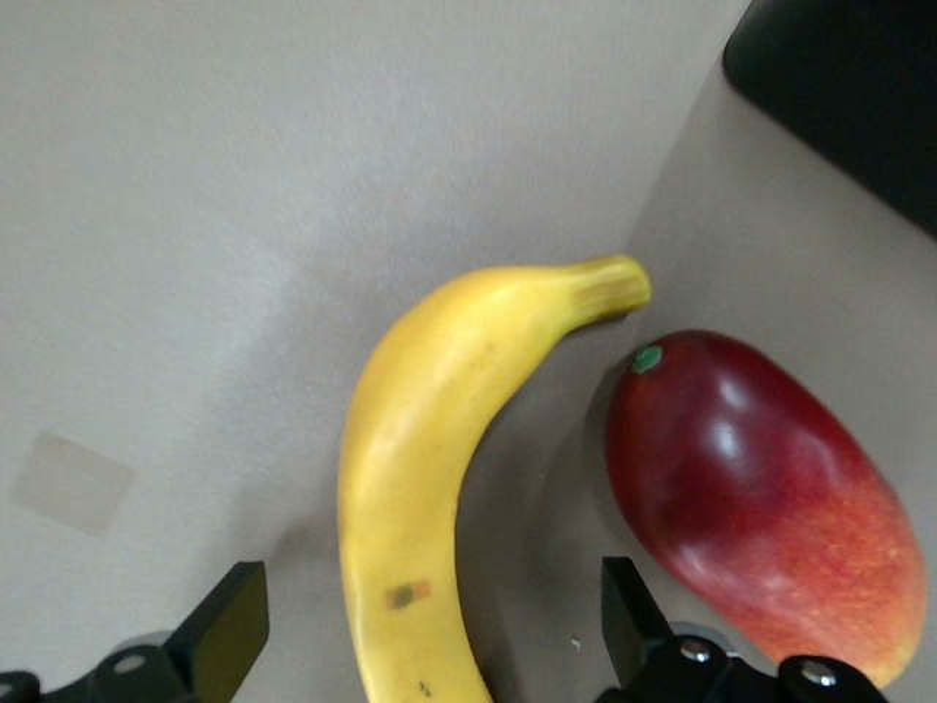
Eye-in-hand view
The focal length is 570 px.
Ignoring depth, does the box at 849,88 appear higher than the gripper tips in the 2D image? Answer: yes
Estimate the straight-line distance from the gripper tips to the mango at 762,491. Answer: 90 mm
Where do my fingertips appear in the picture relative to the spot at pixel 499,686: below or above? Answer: above
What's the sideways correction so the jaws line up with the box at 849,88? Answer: right by 115 mm
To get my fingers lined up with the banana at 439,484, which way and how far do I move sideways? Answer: right by 2 mm
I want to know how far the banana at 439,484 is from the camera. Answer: 146 mm
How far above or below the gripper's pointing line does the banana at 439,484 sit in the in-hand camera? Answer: up by 31 mm
